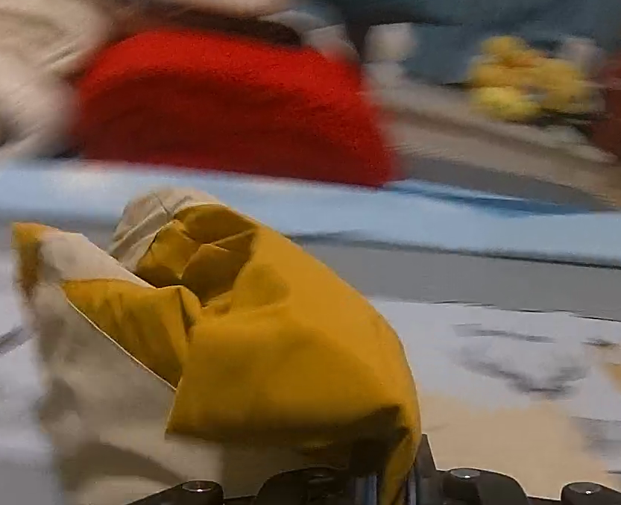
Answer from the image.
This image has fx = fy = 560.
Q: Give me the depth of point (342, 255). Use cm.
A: It's about 82.4 centimetres away.
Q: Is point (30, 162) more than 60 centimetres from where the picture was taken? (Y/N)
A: Y
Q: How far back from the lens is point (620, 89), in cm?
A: Looks like 147.5 centimetres.
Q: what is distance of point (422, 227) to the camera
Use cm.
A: 92.3 centimetres, roughly.
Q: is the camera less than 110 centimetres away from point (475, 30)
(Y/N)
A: N
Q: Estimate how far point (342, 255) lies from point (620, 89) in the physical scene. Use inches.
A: I'd say 48.0 inches.
